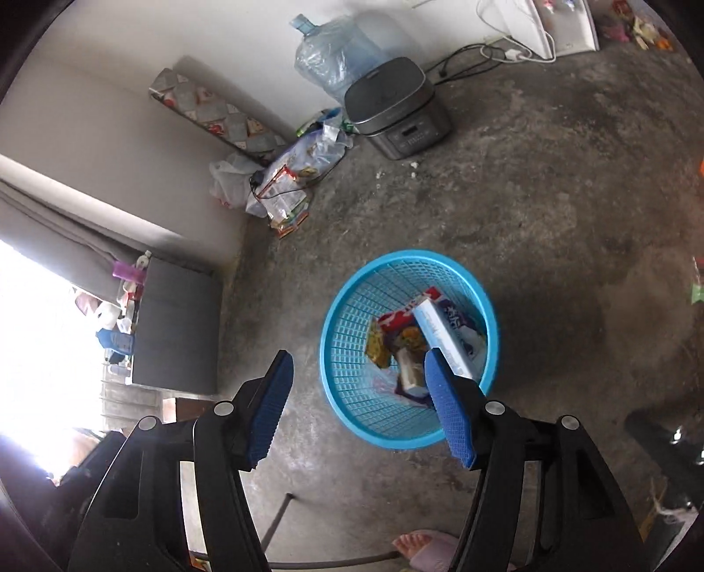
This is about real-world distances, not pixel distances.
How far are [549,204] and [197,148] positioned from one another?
1.44m

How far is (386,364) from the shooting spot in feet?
1.48

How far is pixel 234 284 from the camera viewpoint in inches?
44.95

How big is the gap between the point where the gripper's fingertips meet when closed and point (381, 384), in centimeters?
32.3

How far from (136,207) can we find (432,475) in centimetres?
134.7

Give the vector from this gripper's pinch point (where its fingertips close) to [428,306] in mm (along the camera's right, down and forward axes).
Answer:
(101, -11, 260)

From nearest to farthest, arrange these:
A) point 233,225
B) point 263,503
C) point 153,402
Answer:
1. point 263,503
2. point 233,225
3. point 153,402

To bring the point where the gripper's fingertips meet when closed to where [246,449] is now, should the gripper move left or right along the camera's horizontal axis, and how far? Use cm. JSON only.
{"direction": "left", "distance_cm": 3.3}

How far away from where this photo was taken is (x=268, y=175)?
101.9 centimetres

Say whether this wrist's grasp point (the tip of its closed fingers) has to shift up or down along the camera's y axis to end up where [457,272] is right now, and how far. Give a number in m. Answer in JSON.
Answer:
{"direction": "up", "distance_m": 0.057}

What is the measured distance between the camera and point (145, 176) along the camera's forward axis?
837 millimetres

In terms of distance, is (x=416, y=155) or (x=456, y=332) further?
(x=416, y=155)

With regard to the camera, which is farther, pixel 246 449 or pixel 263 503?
pixel 263 503

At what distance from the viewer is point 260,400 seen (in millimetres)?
81

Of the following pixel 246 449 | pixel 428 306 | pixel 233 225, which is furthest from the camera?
pixel 233 225

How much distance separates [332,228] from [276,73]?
765mm

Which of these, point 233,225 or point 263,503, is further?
point 233,225

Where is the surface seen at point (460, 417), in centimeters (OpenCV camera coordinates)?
(3.2, 4.0, 7.4)

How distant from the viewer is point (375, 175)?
76.8 cm

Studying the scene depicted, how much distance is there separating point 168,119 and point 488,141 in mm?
1412

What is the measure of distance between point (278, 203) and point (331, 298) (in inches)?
18.66

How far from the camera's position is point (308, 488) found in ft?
1.96

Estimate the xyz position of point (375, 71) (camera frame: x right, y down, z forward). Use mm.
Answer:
(49, -639, 606)

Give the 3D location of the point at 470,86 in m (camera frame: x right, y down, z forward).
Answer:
(0.357, -0.650, 0.634)

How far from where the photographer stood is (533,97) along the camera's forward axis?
0.49 m

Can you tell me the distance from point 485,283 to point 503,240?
0.327ft

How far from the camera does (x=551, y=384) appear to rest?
0.36m
